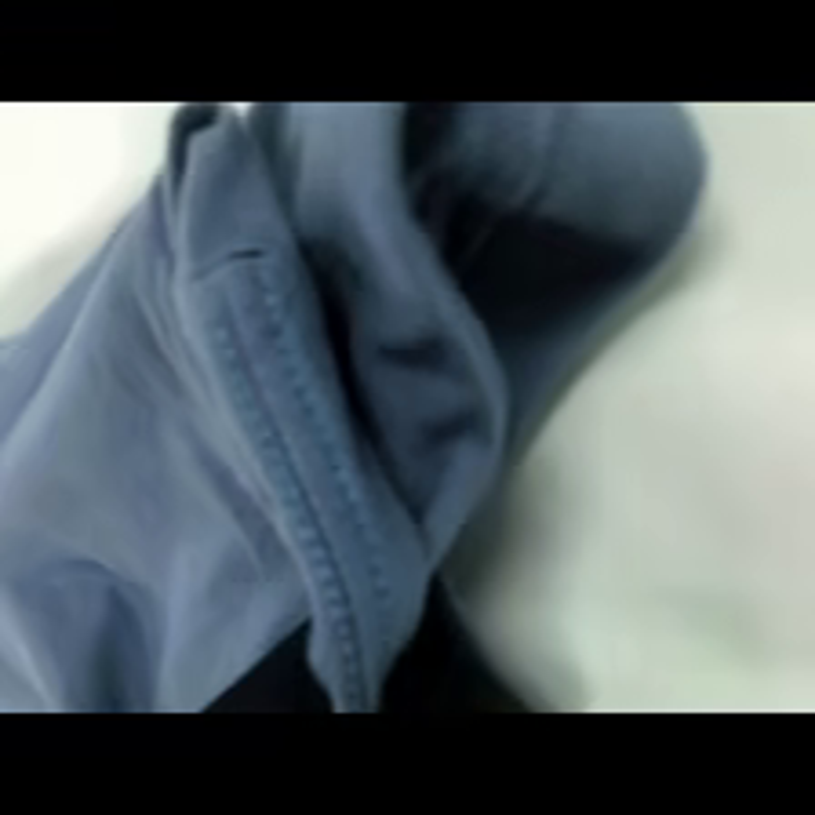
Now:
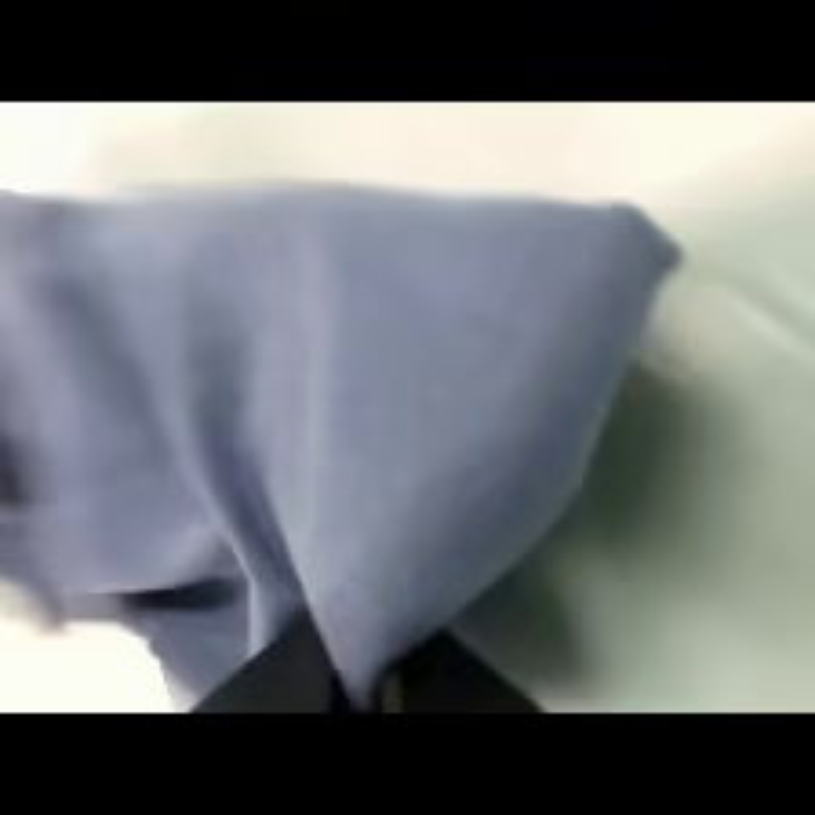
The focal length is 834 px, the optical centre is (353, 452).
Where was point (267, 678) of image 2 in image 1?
on the gripper
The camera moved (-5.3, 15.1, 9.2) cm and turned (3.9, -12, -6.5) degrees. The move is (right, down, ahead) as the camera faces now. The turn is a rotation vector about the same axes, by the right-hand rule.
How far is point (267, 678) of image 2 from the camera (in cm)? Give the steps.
In image 1: it moves with the camera, so can't triangulate
Depth ≈ 14.3 cm
